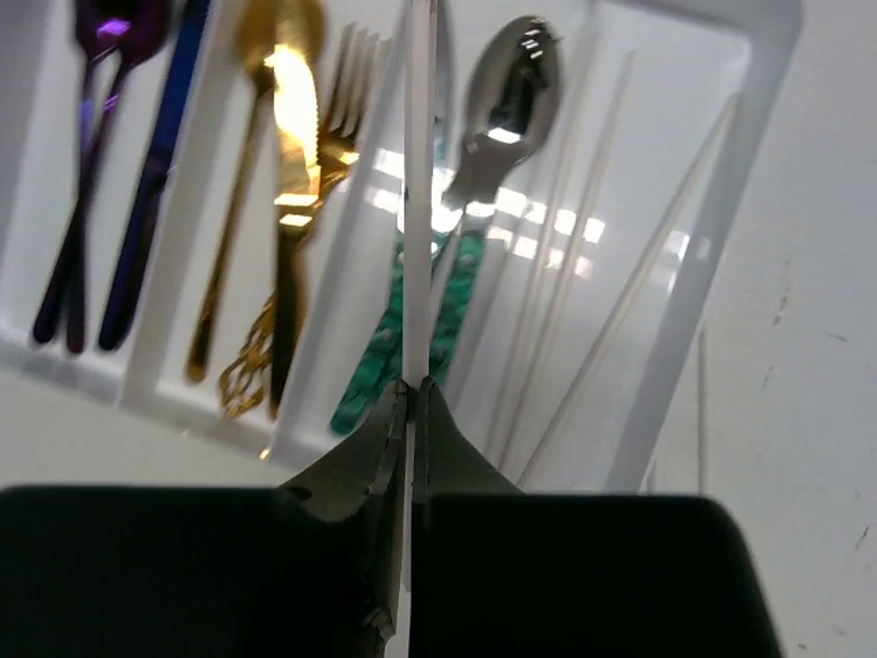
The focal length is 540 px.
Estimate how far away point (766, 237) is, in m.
0.266
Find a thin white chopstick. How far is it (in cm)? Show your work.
Pixel: (635, 284)
Opposite edges: (525, 482), (738, 94)
Size in the image = sqrt((738 - 525)**2 + (482 - 94)**2) = 443 px
Actual size ~ 22.0 cm
Distance from the camera = focal length * actual size / size in the image = 540 * 22.0 / 443 = 26.8 cm
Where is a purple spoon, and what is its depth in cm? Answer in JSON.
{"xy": [132, 28], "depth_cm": 25.6}
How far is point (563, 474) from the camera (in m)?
0.287
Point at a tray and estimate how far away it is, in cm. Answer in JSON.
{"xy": [705, 51], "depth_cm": 25.3}
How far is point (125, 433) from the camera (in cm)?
30.2
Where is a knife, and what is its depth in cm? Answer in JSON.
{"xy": [132, 261], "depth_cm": 28.1}
